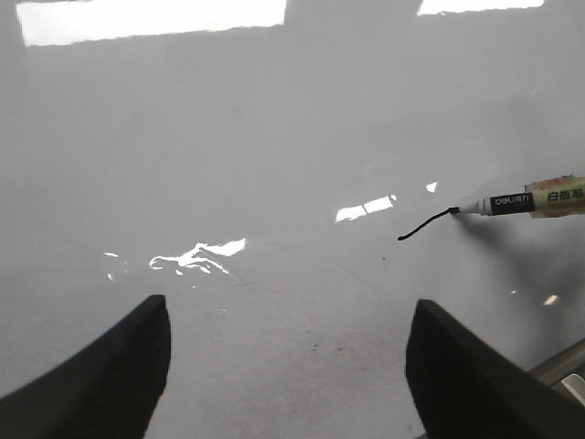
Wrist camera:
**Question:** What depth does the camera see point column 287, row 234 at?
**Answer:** 10.9 in

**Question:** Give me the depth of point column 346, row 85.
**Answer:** 12.2 in

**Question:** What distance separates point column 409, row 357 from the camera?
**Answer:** 4.4 in

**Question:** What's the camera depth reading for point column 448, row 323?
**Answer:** 3.9 in

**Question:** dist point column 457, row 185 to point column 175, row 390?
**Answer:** 9.4 in

